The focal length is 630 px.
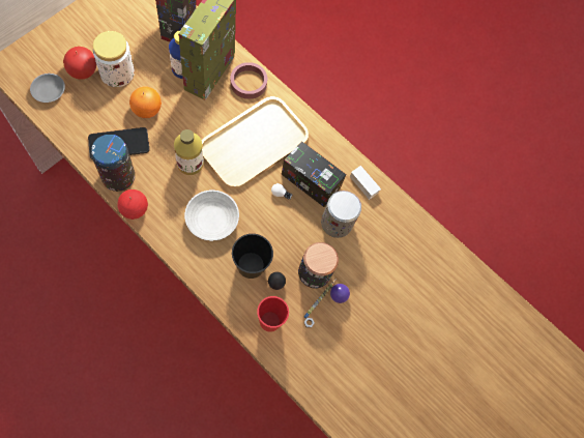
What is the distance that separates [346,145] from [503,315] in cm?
53.2

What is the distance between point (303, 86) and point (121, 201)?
1.14 meters

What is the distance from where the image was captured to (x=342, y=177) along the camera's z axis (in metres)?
1.44

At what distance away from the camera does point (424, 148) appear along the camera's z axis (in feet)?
7.53

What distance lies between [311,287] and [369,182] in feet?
0.94

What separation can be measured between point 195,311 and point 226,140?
692 millimetres

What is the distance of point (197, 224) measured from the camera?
143.9 centimetres

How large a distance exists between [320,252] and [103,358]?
3.076ft

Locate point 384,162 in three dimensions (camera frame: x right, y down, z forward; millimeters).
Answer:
(327, -202, 2259)

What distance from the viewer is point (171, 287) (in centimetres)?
201.8

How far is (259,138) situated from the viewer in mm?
1538

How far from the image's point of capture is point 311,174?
4.701 feet

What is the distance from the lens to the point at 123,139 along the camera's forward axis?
149.6 cm

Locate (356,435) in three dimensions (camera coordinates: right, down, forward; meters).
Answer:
(0.132, 0.446, 1.316)

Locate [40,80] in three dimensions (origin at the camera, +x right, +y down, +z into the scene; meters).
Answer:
(-0.622, -0.344, 1.528)

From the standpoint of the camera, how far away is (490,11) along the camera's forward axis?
8.360 ft

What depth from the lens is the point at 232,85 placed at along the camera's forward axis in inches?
61.55
